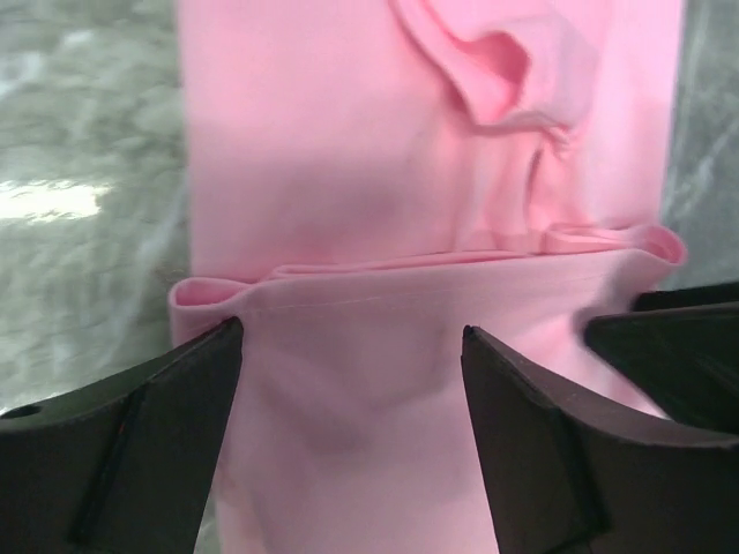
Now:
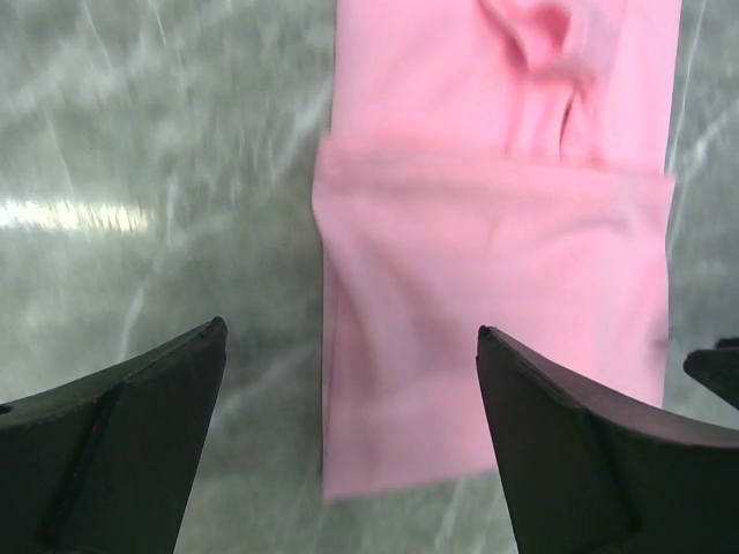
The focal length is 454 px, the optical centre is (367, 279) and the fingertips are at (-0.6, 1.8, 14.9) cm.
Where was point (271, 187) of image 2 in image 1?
[116, 343]
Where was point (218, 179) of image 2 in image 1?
[30, 351]
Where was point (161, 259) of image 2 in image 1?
out of view
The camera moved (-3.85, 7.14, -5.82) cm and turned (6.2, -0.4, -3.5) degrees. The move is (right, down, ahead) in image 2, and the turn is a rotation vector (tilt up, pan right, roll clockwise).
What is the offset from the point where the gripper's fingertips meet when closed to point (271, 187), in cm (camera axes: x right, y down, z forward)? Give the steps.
Match in image 1: (116, 343)
Lens distortion: small
Without the rotation = (116, 343) rotated by (-6.2, 0.4, 3.5) degrees = (110, 378)
Disparity in y = 378 - 187 = 191 px
Pixels from centre = 378 - 279 = 99 px
Depth = (focal length × move down - pixels from centre × move ahead) / disparity = (454 × 7.14 - 99 × (-5.82)) / 191 = (3241.56 - (-576.18)) / 191 = 3817.74 / 191 = 20.0 cm
Right of the camera = (x - centre x) × depth / focal length = (271 - 367) × 20.0 / 454 = -4.2 cm
Down from the camera = (y - centre y) × depth / focal length = (187 - 279) × 20.0 / 454 = -4.1 cm
From the fingertips = (right, down, depth) - fingertips = (-4.2, -4.1, 20.0) - (-0.6, 1.8, 14.9) = (-3.6, -5.9, 5.1) cm
Would the fingertips close on that exact spot? no
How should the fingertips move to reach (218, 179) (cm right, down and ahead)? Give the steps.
Match in image 1: (30, 351)
Lens distortion: small
Without the rotation = (30, 351) rotated by (-6.2, 0.4, 3.5) degrees = (23, 381)
Disparity in y = 381 - 179 = 202 px
Pixels from centre = 381 - 279 = 102 px
Depth = (focal length × move down - pixels from centre × move ahead) / disparity = (454 × 7.14 - 102 × (-5.82)) / 202 = (3241.56 - (-593.64)) / 202 = 3835.2 / 202 = 19.0 cm
Right of the camera = (x - centre x) × depth / focal length = (218 - 367) × 19.0 / 454 = -6.2 cm
Down from the camera = (y - centre y) × depth / focal length = (179 - 279) × 19.0 / 454 = -4.2 cm
From the fingertips = (right, down, depth) - fingertips = (-6.2, -4.2, 19.0) - (-0.6, 1.8, 14.9) = (-5.6, -6.0, 4.1) cm
Would the fingertips close on that exact spot? no
